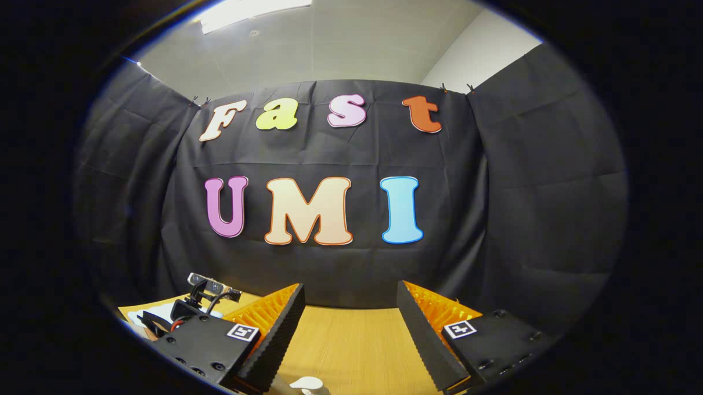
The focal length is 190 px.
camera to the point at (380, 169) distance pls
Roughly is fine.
Approx. 81 cm.
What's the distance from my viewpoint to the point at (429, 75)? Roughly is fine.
Approx. 171 cm.
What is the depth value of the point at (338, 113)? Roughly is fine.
Approx. 86 cm.
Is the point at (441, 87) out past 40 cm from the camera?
Yes.
